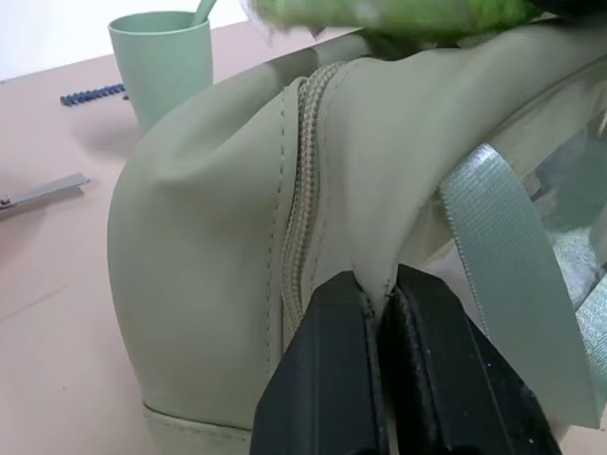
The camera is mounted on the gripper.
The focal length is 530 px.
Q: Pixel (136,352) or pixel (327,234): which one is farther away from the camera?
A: pixel (136,352)
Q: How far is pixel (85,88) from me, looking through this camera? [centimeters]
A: about 59.6 centimeters
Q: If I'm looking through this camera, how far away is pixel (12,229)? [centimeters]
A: about 35.4 centimeters
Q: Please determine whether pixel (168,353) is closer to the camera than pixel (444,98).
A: no
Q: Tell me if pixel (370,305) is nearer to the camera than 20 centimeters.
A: yes
